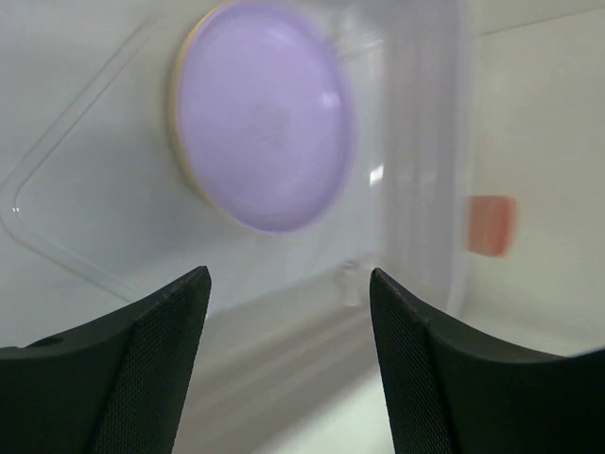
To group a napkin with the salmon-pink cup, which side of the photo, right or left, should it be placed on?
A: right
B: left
A
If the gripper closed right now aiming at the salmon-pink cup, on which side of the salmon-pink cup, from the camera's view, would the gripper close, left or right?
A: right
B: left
B
